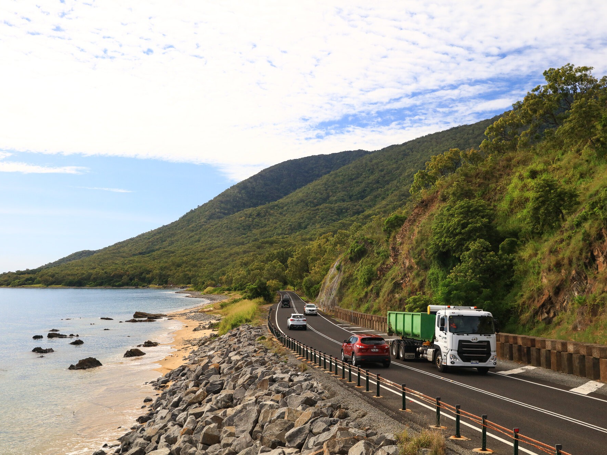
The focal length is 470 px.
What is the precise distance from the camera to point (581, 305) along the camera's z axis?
2419 centimetres

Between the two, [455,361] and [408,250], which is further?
[408,250]

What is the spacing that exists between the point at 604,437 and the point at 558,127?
34308 mm

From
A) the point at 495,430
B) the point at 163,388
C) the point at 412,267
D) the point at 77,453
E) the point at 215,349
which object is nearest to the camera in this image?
the point at 495,430

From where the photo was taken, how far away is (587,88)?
40.1 meters

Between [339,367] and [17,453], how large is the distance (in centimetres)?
1453

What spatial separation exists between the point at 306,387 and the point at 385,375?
525cm

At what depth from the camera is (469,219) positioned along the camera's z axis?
3685cm

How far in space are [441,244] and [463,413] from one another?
2651 centimetres

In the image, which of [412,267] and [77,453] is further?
[412,267]

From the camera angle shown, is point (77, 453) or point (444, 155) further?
point (444, 155)

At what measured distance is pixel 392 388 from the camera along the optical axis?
694 inches

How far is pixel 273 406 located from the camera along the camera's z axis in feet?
51.5

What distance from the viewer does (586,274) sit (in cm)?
2535

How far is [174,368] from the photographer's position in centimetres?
3609

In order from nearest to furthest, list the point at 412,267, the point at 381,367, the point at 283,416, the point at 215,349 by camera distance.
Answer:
1. the point at 283,416
2. the point at 381,367
3. the point at 215,349
4. the point at 412,267

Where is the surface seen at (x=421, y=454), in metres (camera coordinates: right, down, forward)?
(2.42, 4.65, 9.52)

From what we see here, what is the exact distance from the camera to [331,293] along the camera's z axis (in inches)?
2925

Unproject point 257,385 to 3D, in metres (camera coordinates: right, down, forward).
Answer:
(-1.94, 6.75, 19.82)

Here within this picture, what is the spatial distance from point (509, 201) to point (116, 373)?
34.1 m

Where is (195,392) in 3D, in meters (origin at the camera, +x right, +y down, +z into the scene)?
(-5.45, 8.36, 23.66)

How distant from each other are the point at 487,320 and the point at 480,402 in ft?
22.0

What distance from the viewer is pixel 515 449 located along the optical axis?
8.93 meters
